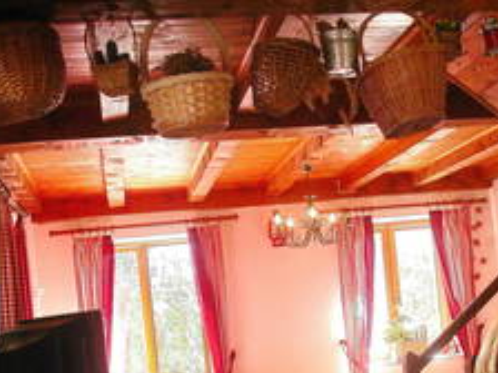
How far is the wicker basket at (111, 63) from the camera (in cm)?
315.0
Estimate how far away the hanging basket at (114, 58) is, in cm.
315.0
